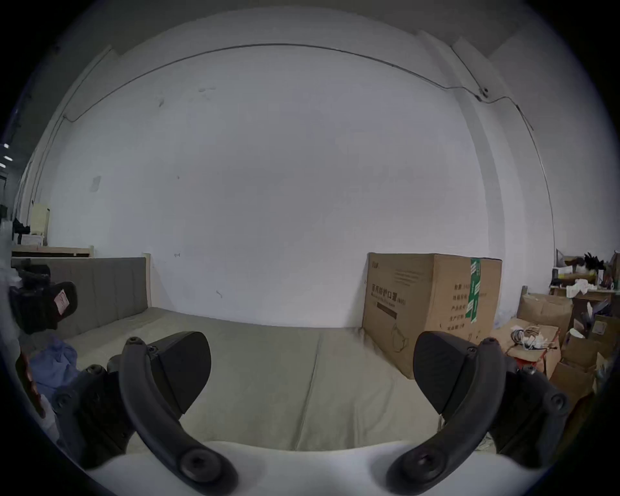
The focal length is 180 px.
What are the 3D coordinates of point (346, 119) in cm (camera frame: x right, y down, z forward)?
(27.6, -97.7, 115.4)

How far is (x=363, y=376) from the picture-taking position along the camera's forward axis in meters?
0.575

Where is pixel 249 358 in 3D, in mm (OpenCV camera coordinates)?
(-250, 458, 648)

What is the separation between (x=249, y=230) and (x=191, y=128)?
0.994 m

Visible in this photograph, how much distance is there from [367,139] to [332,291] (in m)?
1.113

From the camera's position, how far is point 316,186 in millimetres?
1120

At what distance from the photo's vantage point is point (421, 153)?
1206 mm

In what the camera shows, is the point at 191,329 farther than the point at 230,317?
No

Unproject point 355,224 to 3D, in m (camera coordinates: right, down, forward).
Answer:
(0.292, -0.154, 1.139)

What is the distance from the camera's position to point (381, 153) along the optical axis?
1170mm

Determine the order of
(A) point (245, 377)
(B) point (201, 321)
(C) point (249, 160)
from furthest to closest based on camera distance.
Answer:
(C) point (249, 160)
(B) point (201, 321)
(A) point (245, 377)

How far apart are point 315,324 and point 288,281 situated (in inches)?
12.67

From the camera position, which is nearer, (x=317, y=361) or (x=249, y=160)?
(x=317, y=361)

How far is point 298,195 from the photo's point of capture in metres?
1.108

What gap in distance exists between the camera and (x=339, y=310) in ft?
3.659

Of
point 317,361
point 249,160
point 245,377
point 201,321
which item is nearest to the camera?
point 245,377

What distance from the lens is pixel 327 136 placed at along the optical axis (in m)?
1.136

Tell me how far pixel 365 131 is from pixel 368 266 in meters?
1.004

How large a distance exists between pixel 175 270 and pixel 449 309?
1496 millimetres

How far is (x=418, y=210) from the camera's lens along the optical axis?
1.186 m

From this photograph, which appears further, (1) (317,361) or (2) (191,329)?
(2) (191,329)

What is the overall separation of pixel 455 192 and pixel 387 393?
162.2 centimetres

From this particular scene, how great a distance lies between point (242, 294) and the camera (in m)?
1.056
